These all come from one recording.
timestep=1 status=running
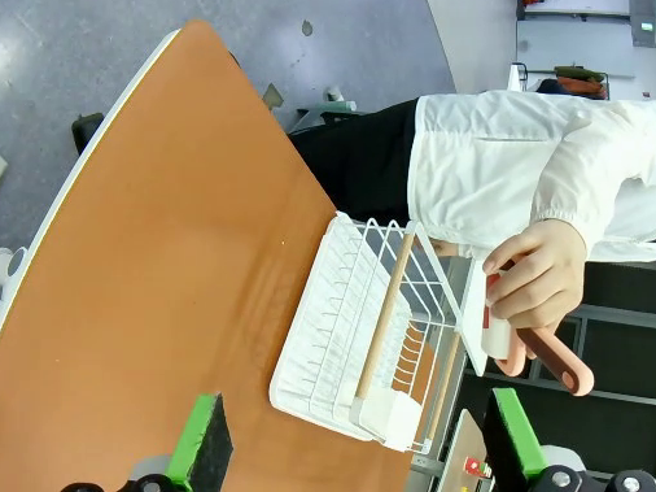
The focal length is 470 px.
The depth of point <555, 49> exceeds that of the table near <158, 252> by five hundred forty-two centimetres.
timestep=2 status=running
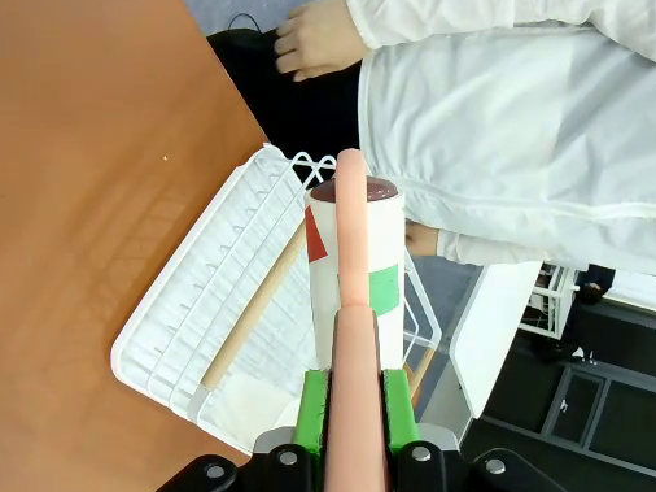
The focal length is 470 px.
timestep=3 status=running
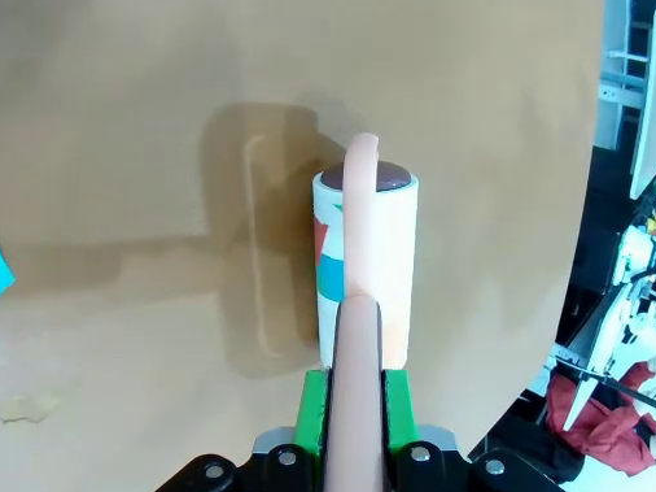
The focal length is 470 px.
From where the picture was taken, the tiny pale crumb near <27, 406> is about fourteen centimetres away.
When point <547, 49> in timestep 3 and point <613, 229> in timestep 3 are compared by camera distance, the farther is point <613, 229> in timestep 3.
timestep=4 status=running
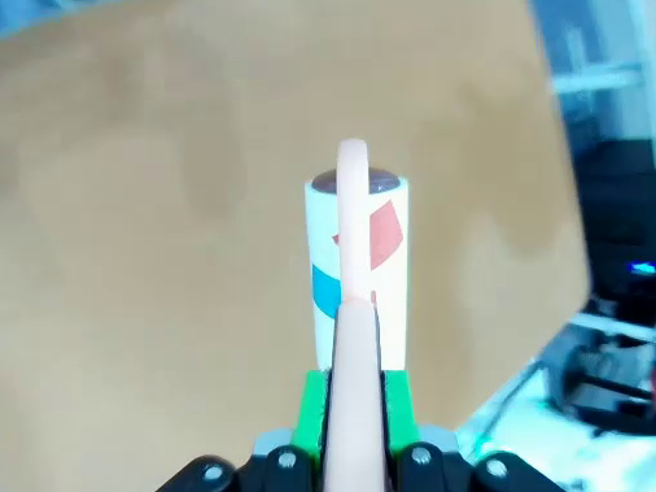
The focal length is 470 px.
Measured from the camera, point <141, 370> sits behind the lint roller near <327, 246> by nineteen centimetres.
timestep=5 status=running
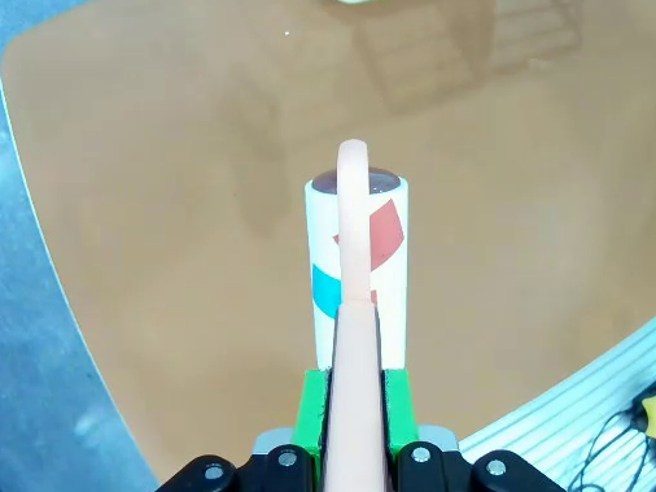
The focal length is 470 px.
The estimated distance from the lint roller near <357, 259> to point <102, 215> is thirty-four centimetres.
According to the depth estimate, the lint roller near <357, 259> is sixteen centimetres from the camera.
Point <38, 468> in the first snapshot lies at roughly thirty-two centimetres from the camera.
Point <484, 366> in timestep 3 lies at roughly forty-five centimetres from the camera.
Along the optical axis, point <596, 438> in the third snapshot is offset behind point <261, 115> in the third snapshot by one hundred fifty-nine centimetres.
